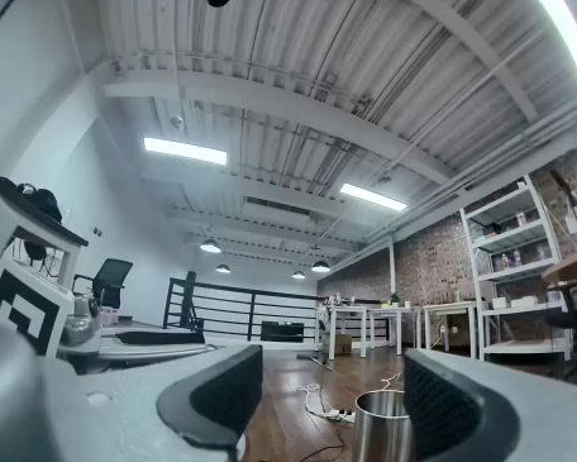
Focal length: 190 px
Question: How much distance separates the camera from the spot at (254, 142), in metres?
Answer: 2.895 m

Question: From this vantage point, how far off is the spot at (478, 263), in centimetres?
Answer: 190.6 cm

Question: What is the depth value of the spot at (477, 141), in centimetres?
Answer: 185.5 cm

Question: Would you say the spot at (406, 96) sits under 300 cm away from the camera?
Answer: yes

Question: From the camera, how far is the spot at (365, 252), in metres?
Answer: 5.174 m

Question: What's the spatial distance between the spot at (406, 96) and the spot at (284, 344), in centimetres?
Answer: 396.5 cm

